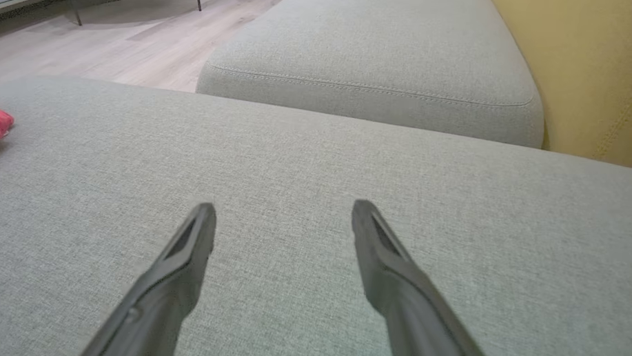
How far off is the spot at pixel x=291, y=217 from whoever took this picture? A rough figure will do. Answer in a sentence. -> The spot at pixel x=291, y=217 has a depth from the camera of 9 in.
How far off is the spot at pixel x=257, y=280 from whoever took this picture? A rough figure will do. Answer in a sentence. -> The spot at pixel x=257, y=280 has a depth from the camera of 7 in.
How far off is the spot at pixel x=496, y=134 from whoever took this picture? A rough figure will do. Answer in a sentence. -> The spot at pixel x=496, y=134 has a depth from the camera of 20 in.
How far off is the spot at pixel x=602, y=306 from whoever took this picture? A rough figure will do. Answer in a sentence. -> The spot at pixel x=602, y=306 has a depth from the camera of 7 in.
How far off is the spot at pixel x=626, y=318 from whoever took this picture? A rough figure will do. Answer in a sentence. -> The spot at pixel x=626, y=318 has a depth from the camera of 7 in.
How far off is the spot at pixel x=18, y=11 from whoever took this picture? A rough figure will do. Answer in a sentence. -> The spot at pixel x=18, y=11 has a depth from the camera of 84 in.
